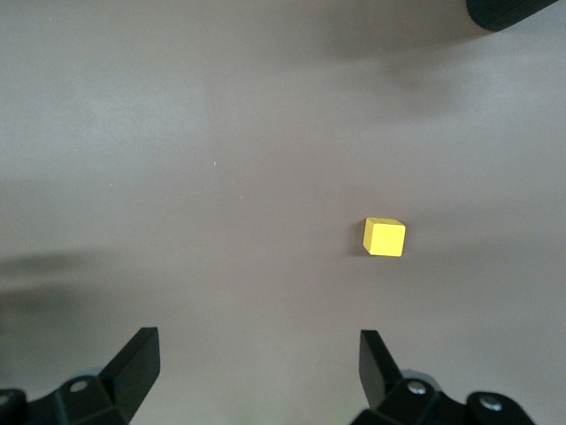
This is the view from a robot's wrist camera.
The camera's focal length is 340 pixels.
<question>Estimate the true distance between the yellow block at pixel 384,237 and point 192,77. Report lengths in mm. Roughly is fine.</question>
<answer>381 millimeters</answer>
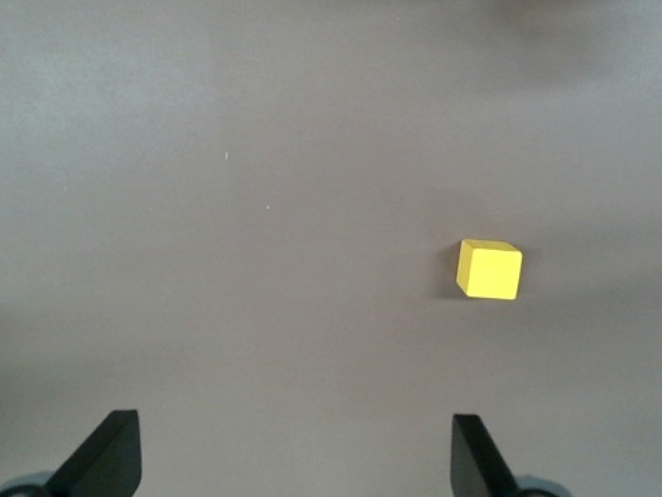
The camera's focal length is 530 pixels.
<question>Estimate the true distance between point 51,365 and point 238,257. Report lengths in mm. Roughly is fine.</question>
<answer>249 millimeters</answer>
